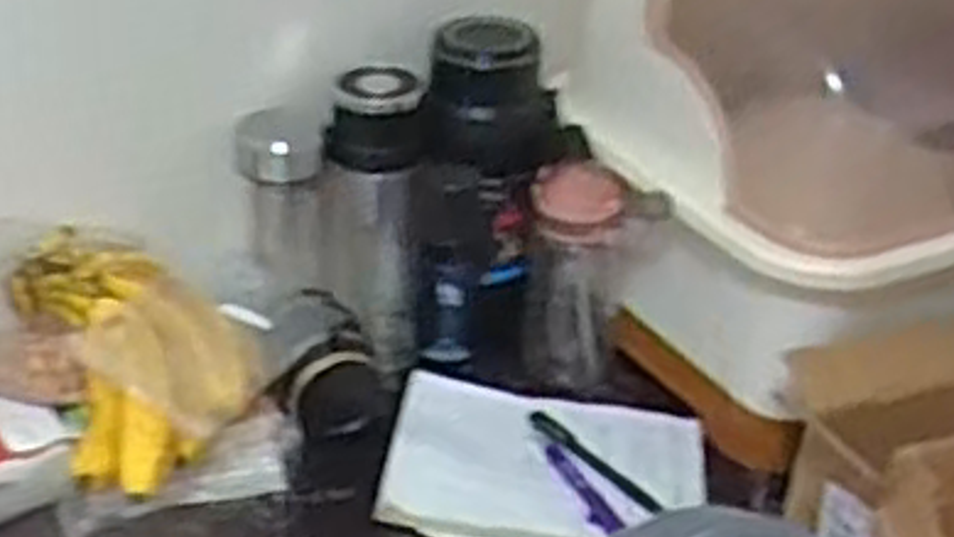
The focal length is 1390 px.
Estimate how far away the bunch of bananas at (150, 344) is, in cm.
91.3
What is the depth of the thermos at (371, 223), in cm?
100.8
